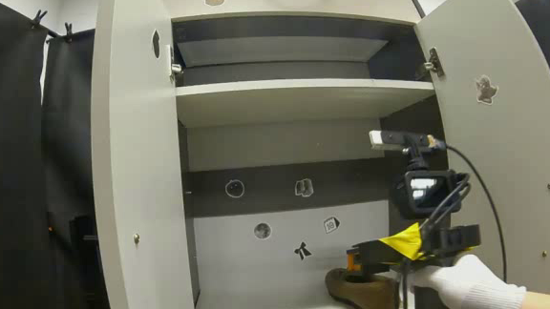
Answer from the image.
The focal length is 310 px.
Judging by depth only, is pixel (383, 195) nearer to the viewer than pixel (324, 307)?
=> No.
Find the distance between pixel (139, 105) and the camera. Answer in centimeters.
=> 25.7 cm.
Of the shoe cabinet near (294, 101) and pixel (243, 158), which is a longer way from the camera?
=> Pixel (243, 158).
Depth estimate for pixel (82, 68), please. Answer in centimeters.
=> 91.4 cm.
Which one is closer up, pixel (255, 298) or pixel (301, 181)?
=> Pixel (255, 298).
